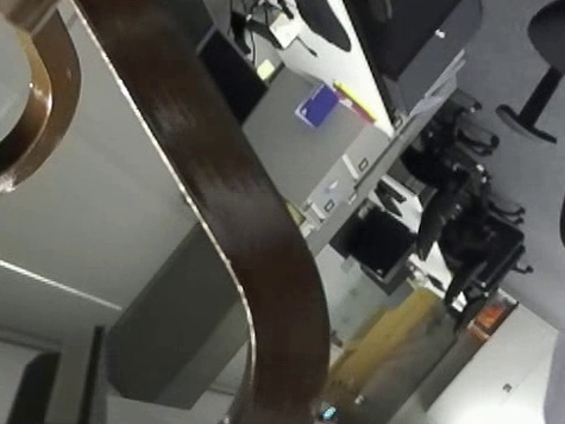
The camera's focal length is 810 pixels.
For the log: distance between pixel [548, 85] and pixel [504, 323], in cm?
562.4cm
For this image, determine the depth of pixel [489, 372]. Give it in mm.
8219mm
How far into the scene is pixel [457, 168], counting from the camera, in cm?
615.4cm
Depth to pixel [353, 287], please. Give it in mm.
7438mm
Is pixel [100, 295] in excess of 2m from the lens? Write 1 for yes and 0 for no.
1
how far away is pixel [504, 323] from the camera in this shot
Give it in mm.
8356mm
